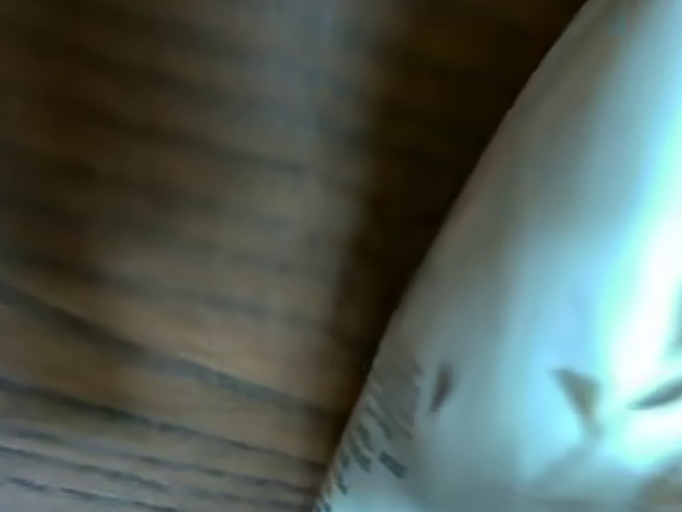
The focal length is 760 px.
deeper object, the surface at (524, 182) vs the surface at (352, 257)	surface at (352, 257)
sensor-to-white tube @ (562, 445) distance (millimeters)	93
3D distance between the surface at (68, 96) and the white tube @ (562, 445) (millimeters)	79
